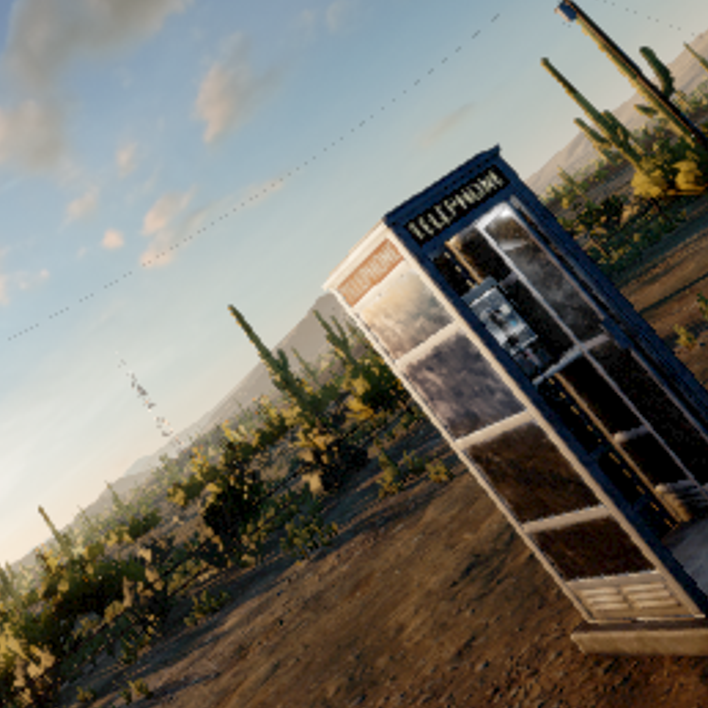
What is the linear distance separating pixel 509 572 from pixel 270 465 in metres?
37.2

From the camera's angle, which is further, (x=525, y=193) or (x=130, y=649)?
(x=130, y=649)

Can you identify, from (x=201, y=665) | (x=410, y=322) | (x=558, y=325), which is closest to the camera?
(x=410, y=322)

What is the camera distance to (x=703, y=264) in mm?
16322

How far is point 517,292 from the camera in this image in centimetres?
617

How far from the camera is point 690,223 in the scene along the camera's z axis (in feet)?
78.9

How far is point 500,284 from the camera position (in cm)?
622

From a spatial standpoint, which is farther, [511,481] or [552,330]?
[552,330]

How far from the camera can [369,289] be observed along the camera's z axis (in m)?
5.61

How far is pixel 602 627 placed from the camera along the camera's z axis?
5774mm

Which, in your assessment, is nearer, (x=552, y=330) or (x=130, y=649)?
(x=552, y=330)

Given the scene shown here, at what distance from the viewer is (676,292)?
620 inches

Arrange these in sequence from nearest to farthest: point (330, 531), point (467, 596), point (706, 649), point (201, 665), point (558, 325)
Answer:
1. point (706, 649)
2. point (558, 325)
3. point (467, 596)
4. point (201, 665)
5. point (330, 531)

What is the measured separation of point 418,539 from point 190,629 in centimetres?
671

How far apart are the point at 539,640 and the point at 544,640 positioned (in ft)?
0.27

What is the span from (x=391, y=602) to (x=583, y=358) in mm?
4772

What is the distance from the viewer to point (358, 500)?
58.6 ft

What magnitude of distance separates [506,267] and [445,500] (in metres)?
6.93

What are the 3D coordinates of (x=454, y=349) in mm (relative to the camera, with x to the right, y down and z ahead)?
(540, -63, 5340)

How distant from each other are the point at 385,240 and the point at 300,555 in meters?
11.6

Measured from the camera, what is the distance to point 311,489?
68.0 feet

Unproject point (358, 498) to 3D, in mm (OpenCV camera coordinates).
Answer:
(-70, 2661, 18175)

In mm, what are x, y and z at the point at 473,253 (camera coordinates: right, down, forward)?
(783, -727, 6255)
